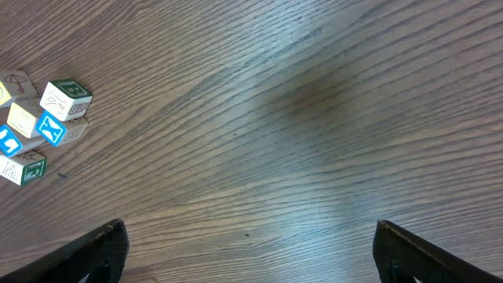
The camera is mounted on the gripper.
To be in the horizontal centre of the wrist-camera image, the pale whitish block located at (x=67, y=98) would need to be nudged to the right.
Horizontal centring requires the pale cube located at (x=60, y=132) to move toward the right.
